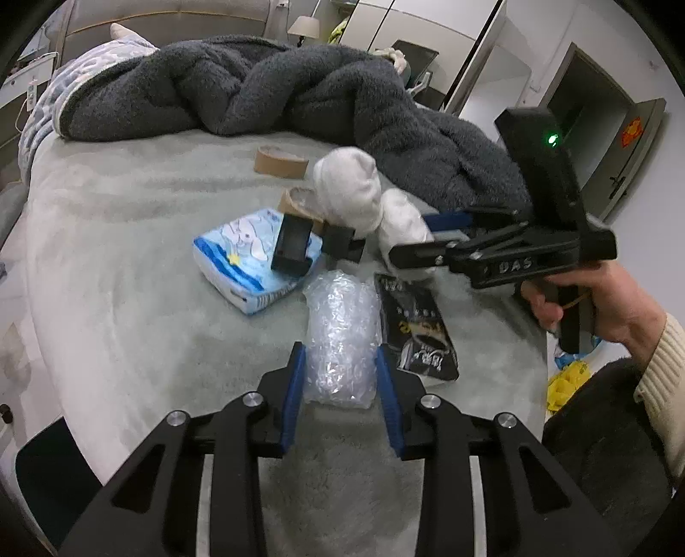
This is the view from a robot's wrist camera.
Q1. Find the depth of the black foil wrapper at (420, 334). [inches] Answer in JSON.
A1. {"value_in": 5.6}

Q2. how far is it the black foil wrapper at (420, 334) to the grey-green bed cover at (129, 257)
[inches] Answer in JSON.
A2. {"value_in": 7.6}

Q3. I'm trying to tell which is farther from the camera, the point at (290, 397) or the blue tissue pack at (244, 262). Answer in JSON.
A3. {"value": "blue tissue pack at (244, 262)"}

